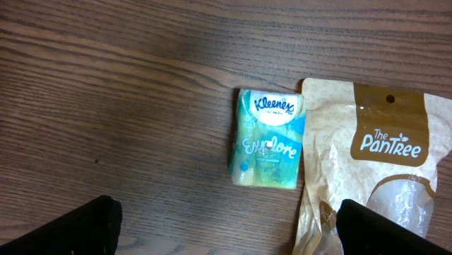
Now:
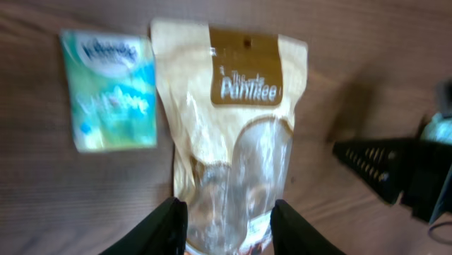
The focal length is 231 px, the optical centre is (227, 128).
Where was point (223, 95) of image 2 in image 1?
[363, 149]
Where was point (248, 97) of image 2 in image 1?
[389, 152]
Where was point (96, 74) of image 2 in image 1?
[260, 123]
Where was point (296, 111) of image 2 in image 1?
[439, 170]
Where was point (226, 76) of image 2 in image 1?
[368, 131]
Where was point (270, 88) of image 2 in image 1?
[413, 145]
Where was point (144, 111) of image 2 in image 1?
[291, 157]
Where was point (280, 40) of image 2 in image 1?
[426, 97]
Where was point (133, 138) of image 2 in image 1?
[279, 179]
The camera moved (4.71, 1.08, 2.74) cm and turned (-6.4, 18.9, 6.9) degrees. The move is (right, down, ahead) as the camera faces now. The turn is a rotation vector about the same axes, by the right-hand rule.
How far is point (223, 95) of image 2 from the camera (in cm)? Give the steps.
Same point in image 1: (363, 149)
Lens distortion: small
Corrected for the turn = (363, 149) rotated by (6.4, -18.9, -6.9) degrees = (274, 112)
Shift in x = 274 - 223 = 51 px
Pixels from centre = 274 - 227 = 47 px
Depth = (focal length * move right - pixels from centre * move ahead) / shift = (231 * 4.71 - 47 * 2.74) / 51 = (1088.01 - 128.78) / 51 = 959.23 / 51 = 18.8 cm
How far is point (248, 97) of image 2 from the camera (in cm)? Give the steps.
Same point in image 1: (389, 152)
Lens distortion: small
Corrected for the turn = (389, 152) rotated by (6.4, -18.9, -6.9) degrees = (294, 112)
Shift in x = 294 - 248 = 46 px
Pixels from centre = 294 - 227 = 67 px
Depth = (focal length * move right - pixels from centre * move ahead) / shift = (231 * 4.71 - 67 * 2.74) / 46 = (1088.01 - 183.58) / 46 = 904.43 / 46 = 19.7 cm
